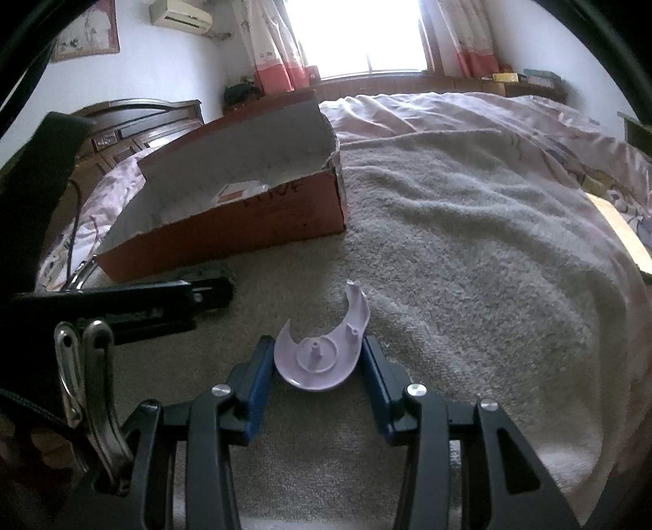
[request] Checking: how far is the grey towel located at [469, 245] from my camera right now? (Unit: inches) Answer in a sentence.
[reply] In this image, the depth of the grey towel located at [469, 245] is roughly 5.7in.
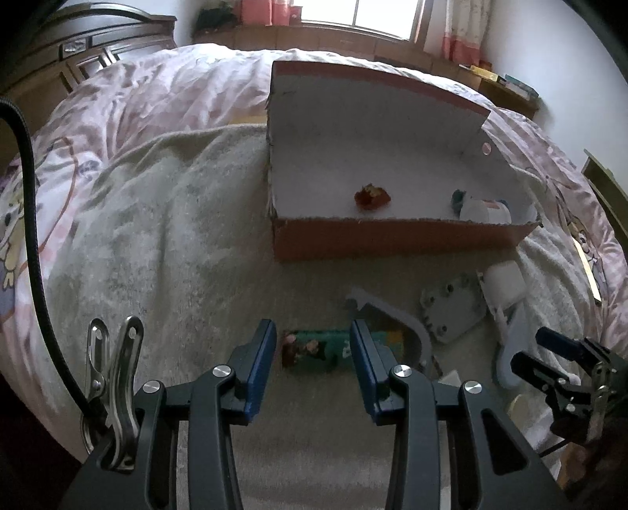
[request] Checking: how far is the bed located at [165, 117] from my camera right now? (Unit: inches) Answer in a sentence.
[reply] In this image, the depth of the bed located at [165, 117] is roughly 10.5in.
